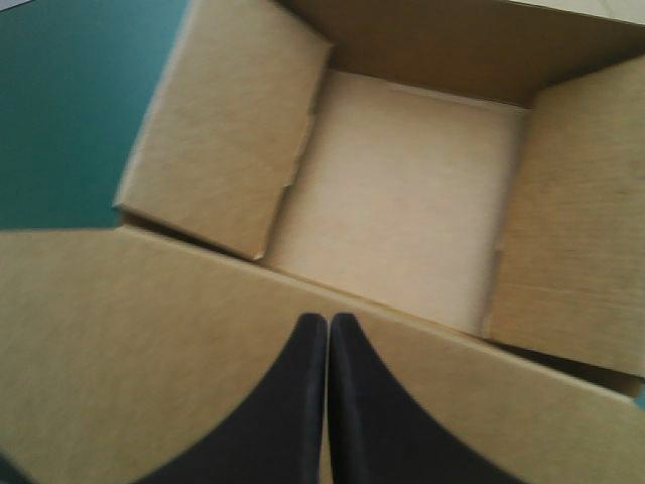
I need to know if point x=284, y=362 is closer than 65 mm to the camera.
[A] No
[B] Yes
[A] No
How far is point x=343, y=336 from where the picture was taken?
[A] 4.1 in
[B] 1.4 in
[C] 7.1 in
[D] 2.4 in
[A] 4.1 in
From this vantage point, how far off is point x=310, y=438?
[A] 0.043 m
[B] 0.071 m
[B] 0.071 m
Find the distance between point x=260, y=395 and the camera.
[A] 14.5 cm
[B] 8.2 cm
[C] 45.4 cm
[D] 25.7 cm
[B] 8.2 cm
